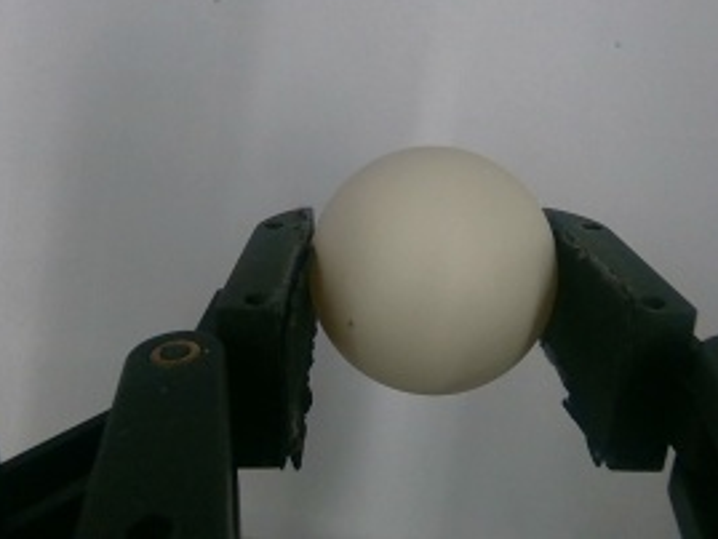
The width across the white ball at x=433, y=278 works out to 1.3in.
